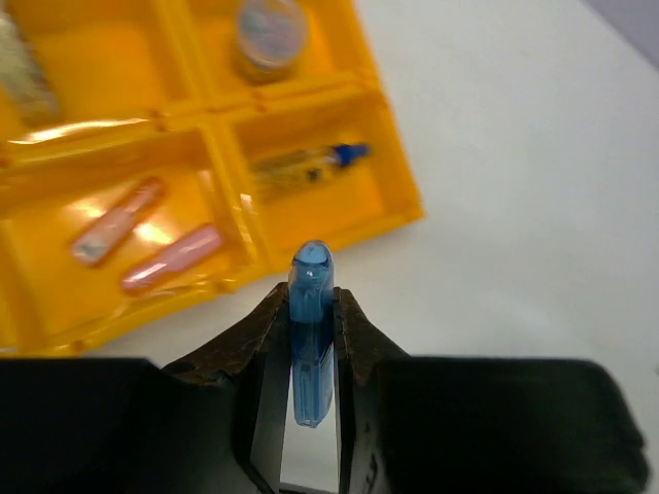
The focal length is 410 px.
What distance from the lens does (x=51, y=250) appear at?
0.961 feet

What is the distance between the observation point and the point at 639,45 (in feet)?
1.982

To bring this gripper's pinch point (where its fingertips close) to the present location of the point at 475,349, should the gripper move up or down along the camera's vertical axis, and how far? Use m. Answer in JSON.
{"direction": "down", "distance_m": 0.092}

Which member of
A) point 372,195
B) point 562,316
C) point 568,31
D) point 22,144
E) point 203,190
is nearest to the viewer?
point 22,144

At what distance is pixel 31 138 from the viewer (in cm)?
22.9

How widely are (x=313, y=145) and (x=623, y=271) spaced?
1.566 feet

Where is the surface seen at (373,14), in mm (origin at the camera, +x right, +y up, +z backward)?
(46, 248, -421)

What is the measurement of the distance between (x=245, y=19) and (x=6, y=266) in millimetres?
251

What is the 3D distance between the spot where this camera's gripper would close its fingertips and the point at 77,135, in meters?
0.189

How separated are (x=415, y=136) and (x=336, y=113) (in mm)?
121

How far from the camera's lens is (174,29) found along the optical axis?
0.265 meters

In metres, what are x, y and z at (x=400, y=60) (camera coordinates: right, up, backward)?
(0.075, 0.204, -0.430)

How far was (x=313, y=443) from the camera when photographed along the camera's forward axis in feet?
1.187

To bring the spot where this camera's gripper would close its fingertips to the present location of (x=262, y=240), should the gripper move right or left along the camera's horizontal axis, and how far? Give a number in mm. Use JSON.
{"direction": "left", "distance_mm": 40}

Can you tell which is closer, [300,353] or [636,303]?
[300,353]

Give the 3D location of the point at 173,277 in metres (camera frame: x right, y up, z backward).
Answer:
(-0.124, -0.021, -0.320)

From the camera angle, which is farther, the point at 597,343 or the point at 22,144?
the point at 597,343

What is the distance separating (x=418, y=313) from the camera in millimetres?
418

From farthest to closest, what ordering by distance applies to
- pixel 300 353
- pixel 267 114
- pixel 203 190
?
pixel 203 190 > pixel 267 114 > pixel 300 353

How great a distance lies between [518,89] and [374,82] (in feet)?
0.896

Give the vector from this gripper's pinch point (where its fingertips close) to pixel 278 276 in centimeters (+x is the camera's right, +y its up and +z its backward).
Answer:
(-3.9, -0.6, -21.2)

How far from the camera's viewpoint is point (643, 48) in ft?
1.993

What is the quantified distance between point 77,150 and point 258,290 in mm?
174

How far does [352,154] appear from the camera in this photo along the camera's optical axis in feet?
1.213

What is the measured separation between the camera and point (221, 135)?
272 mm

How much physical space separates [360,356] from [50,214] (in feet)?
0.993

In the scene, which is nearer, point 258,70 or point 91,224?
point 91,224
